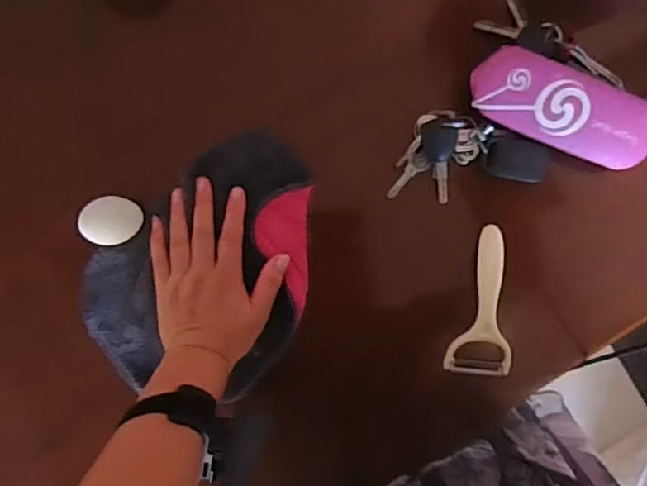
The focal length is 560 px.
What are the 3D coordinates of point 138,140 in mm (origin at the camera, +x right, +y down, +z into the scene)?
(-194, -107, 594)

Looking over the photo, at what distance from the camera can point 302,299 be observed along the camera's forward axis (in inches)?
19.82

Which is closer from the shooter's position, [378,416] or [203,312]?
[203,312]

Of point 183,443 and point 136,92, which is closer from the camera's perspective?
point 183,443

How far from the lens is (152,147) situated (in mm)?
604

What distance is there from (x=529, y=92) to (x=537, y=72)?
0.053 ft

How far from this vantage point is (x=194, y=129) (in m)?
0.656

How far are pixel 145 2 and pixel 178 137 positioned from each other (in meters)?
0.145

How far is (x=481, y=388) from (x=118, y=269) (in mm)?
378

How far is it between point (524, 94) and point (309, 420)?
360mm

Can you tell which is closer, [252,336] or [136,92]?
[252,336]

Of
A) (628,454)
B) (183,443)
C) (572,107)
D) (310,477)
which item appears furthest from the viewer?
(628,454)

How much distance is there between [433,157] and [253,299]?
0.202 meters

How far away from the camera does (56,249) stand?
1.782 feet

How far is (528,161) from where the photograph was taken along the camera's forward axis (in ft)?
1.648

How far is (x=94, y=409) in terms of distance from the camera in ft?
1.755

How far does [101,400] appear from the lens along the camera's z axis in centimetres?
53.7

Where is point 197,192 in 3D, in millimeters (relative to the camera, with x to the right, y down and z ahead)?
(-112, -44, 498)

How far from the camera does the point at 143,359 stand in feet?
1.678

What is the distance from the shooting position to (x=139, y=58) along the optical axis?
60.2 cm

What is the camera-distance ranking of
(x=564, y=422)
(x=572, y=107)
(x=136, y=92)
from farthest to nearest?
(x=564, y=422) → (x=136, y=92) → (x=572, y=107)

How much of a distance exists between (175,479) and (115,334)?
191mm

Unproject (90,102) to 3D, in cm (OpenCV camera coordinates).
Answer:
(-23.1, -13.8, 56.4)
